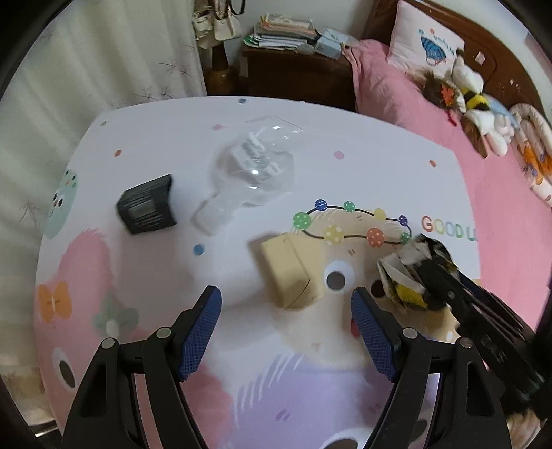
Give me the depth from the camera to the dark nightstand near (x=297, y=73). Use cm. 74.1
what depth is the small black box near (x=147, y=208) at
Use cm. 17.7
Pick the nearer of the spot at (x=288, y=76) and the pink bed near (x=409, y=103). pink bed near (x=409, y=103)
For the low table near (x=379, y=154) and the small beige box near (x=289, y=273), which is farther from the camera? low table
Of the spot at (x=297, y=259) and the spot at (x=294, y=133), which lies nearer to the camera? spot at (x=297, y=259)
